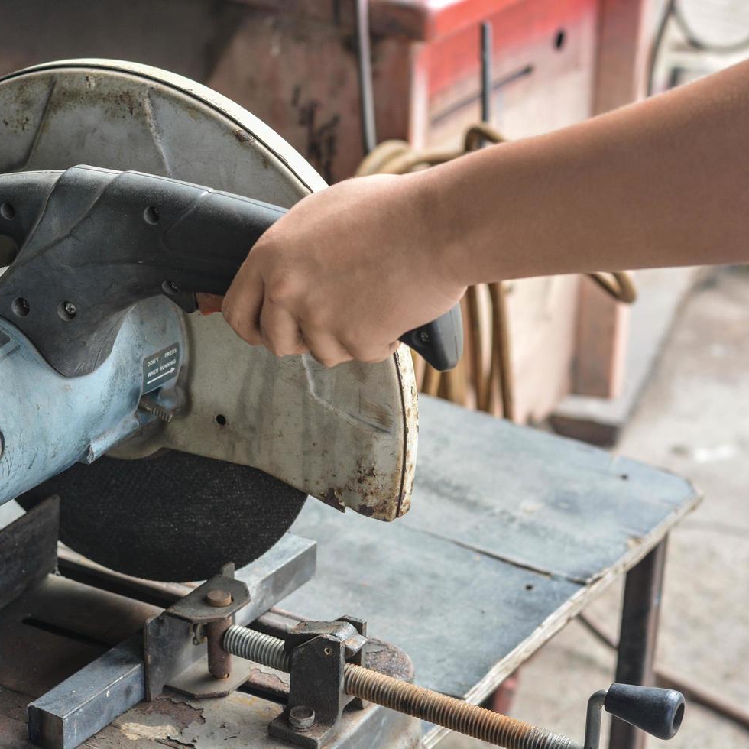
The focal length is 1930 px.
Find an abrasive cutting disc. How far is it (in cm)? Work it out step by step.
Location: (225, 379)
Edges: (30, 69), (287, 525)
Size in the image = √((287 - 30)² + (525 - 69)²) = 523 px
Actual size ≈ 34.2 cm
Depth = focal length × actual size / size in the image = 1930 × 34.2 / 523 = 126.2 cm
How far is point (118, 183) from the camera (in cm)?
116.3
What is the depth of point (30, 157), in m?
1.263
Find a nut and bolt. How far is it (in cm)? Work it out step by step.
Location: (216, 635)
Edges: (218, 588), (218, 678)
Size in the image = 678 - 588 = 90 px
Actual size ≈ 6.0 cm
Depth = focal length × actual size / size in the image = 1930 × 6.0 / 90 = 128.7 cm
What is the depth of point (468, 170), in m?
1.033
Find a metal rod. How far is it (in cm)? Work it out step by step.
Location: (486, 72)
Edges: (484, 21), (489, 124)
Size in the image = √((489 - 484)² + (124 - 21)²) = 103 px
Actual size ≈ 11.5 cm
Depth = focal length × actual size / size in the image = 1930 × 11.5 / 103 = 215.5 cm
